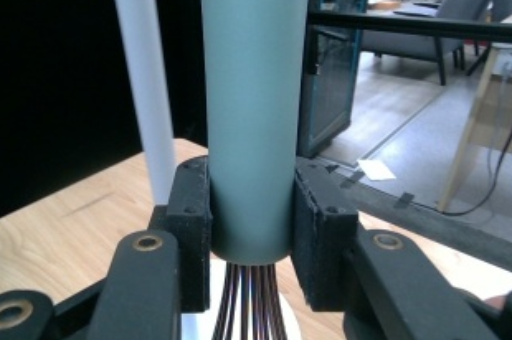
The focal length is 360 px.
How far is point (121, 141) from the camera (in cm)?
141.8
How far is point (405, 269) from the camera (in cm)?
6.6
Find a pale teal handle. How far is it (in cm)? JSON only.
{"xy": [253, 7], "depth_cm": 7.6}
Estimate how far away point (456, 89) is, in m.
2.670
